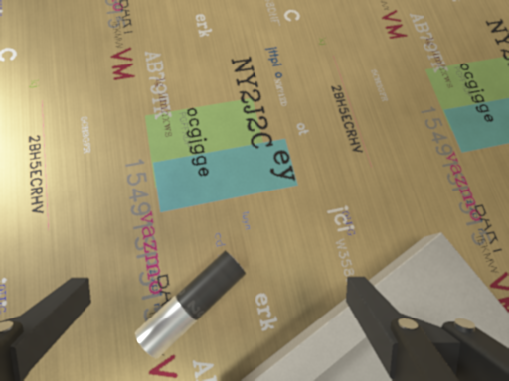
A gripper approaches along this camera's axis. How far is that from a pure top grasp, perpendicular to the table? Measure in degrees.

17 deg

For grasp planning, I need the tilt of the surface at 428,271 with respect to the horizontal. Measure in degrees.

0 deg

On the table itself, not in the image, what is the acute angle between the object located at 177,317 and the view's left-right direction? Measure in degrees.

43 deg

